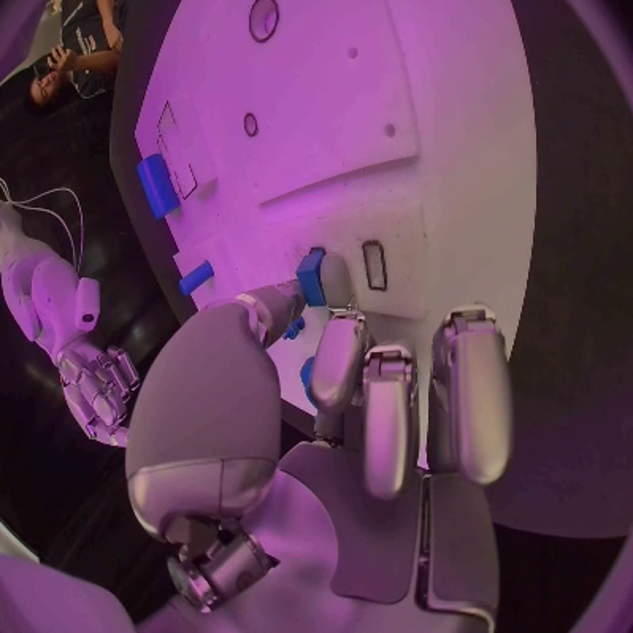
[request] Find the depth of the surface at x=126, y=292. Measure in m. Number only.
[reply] 0.812
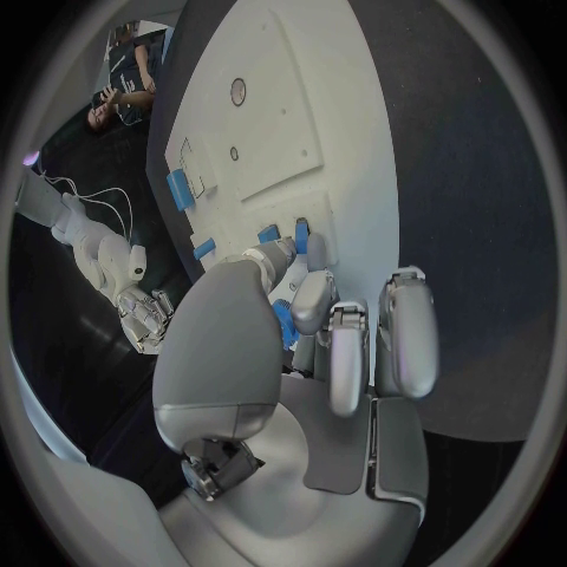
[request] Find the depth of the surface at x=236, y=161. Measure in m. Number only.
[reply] 0.143
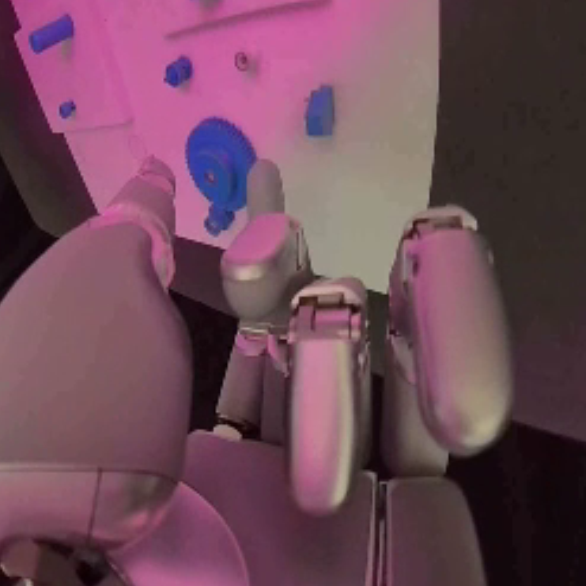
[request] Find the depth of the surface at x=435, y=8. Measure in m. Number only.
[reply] 0.122
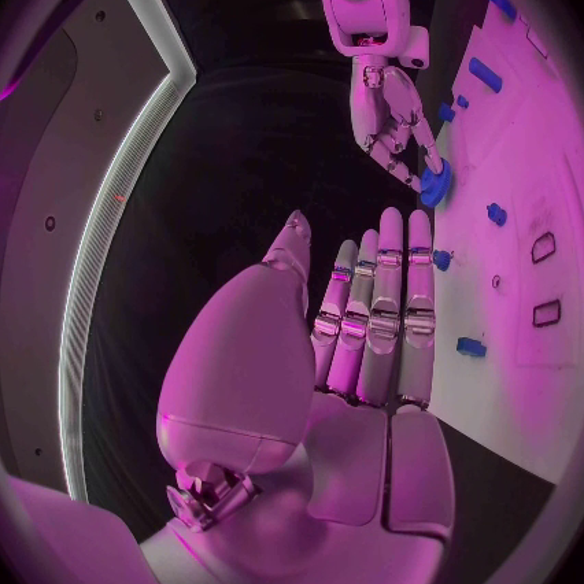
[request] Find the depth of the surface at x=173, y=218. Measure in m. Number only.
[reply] 0.752
